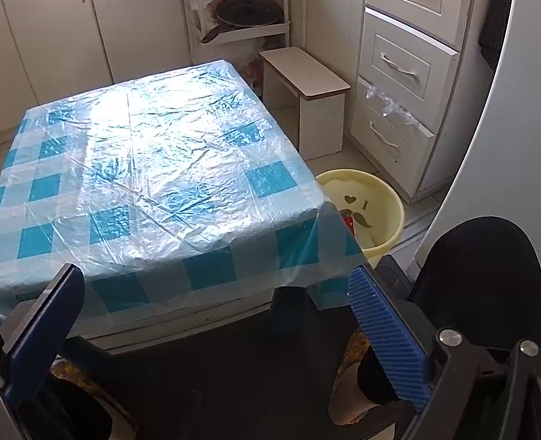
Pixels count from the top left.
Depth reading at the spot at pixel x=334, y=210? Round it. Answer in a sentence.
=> The estimated depth of the spot at pixel x=334, y=210 from the camera is 41 centimetres.
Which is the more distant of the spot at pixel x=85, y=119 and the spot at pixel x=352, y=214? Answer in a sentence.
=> Between the spot at pixel x=85, y=119 and the spot at pixel x=352, y=214, the one lying at greater depth is the spot at pixel x=352, y=214.
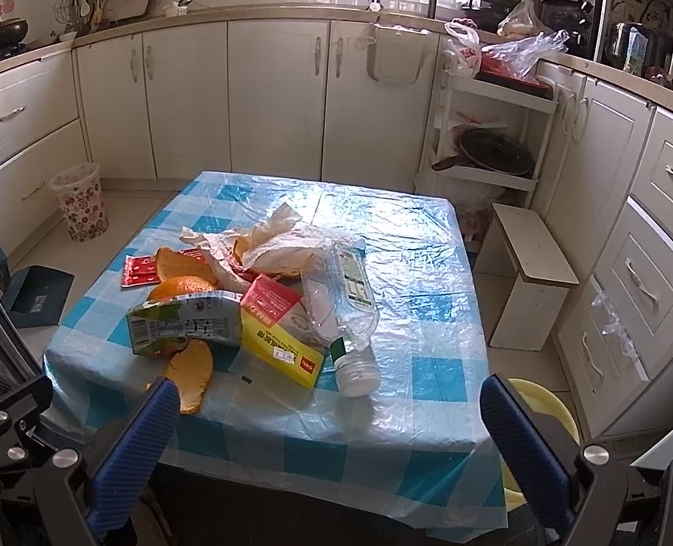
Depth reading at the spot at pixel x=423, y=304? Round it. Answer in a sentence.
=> The estimated depth of the spot at pixel x=423, y=304 from the camera is 44 centimetres.
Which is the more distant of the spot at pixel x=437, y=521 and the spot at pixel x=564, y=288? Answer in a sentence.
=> Between the spot at pixel x=437, y=521 and the spot at pixel x=564, y=288, the one lying at greater depth is the spot at pixel x=564, y=288.
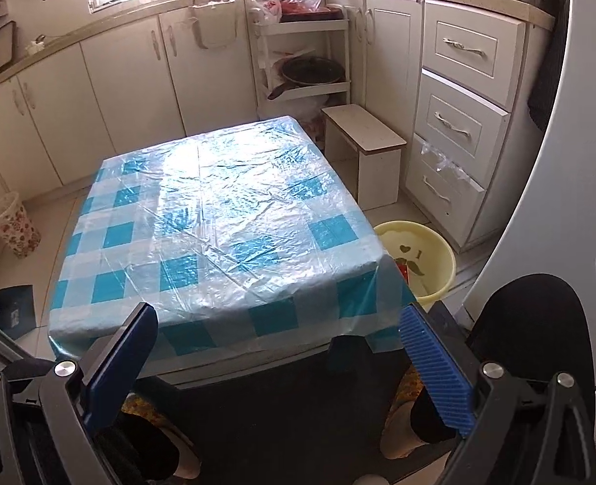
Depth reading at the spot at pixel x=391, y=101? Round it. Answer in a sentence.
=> The estimated depth of the spot at pixel x=391, y=101 from the camera is 96 centimetres.
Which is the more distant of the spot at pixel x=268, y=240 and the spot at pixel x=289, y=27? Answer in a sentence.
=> Between the spot at pixel x=268, y=240 and the spot at pixel x=289, y=27, the one lying at greater depth is the spot at pixel x=289, y=27.
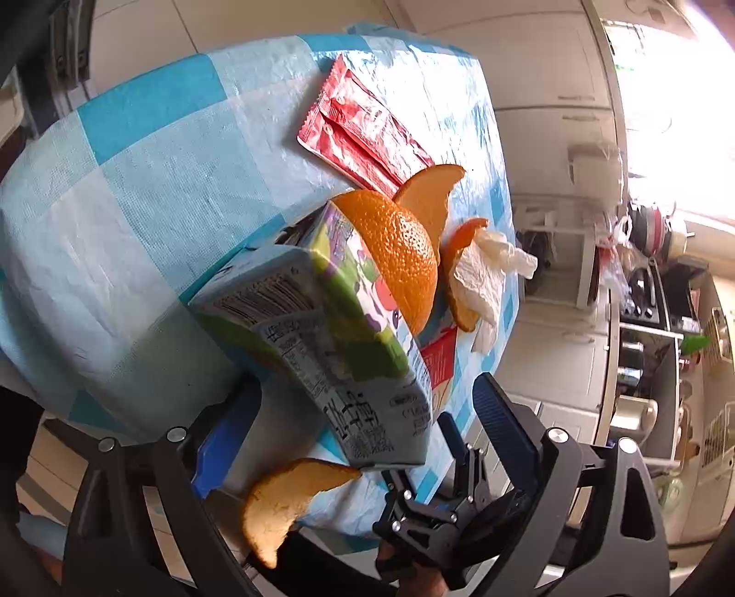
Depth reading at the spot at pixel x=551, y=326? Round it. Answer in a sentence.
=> The estimated depth of the spot at pixel x=551, y=326 from the camera is 92 centimetres.
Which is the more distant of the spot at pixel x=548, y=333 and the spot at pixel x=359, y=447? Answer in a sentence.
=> Between the spot at pixel x=548, y=333 and the spot at pixel x=359, y=447, the one lying at greater depth is the spot at pixel x=548, y=333.
